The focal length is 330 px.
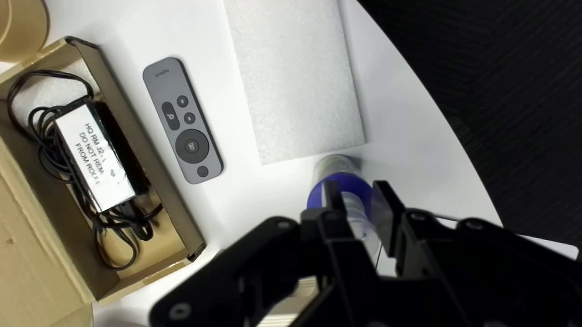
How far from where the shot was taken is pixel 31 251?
35.1cm

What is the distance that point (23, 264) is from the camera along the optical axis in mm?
348

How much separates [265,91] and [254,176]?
0.313 ft

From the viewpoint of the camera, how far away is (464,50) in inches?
41.96

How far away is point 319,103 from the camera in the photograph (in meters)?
0.355

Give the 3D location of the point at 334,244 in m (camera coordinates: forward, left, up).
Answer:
(0.102, -0.013, -0.024)

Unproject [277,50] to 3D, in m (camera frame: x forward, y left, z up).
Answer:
(0.352, 0.016, 0.121)

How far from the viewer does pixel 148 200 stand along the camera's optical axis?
38.0cm

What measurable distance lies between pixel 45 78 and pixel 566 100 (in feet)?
4.428

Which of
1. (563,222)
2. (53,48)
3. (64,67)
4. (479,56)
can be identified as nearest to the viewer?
(53,48)

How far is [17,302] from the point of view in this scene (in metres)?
0.347

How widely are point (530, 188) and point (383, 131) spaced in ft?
3.430

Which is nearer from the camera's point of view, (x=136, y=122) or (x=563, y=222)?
(x=136, y=122)

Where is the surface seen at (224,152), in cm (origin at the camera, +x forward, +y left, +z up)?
(37.5, 7.7, 1.4)

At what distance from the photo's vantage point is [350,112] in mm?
354

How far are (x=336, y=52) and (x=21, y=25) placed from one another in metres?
0.324

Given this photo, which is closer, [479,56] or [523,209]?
[479,56]

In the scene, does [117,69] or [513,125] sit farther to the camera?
[513,125]

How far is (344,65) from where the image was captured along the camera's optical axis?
348 mm

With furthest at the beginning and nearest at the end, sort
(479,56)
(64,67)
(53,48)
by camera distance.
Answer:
(479,56)
(64,67)
(53,48)

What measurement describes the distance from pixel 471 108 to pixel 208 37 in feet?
3.275

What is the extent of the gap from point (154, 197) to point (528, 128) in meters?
1.178

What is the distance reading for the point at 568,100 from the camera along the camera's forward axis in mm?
1068
